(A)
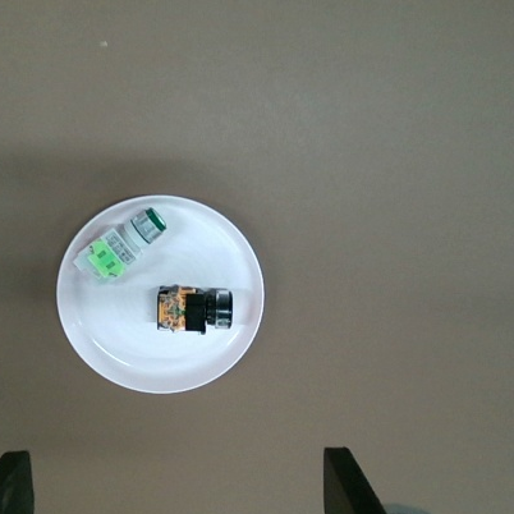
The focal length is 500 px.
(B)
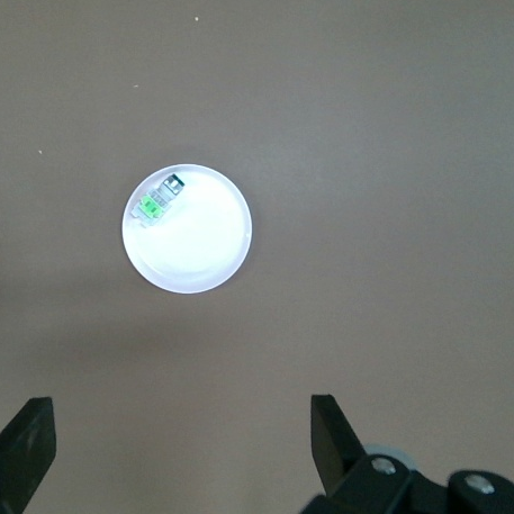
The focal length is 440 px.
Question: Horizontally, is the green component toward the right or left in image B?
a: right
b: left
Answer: b: left

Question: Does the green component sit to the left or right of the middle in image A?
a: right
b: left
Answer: b: left

